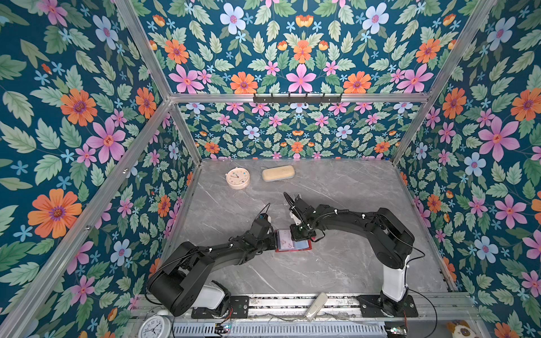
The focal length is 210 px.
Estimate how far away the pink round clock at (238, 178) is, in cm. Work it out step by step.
Actual size ≈ 12.8 cm
Endpoints: (226, 178), (249, 178)
Size in the image = 249 − 226 = 23 px
Distance from the camera = focal length × actual size / size in the image = 210 × 12.8 / 23 = 116.9 cm
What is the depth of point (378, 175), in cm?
116.3
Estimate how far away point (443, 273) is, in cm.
86.7
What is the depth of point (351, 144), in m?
1.188
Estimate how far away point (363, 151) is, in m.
1.228
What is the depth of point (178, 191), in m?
1.082
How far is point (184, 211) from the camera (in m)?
1.052
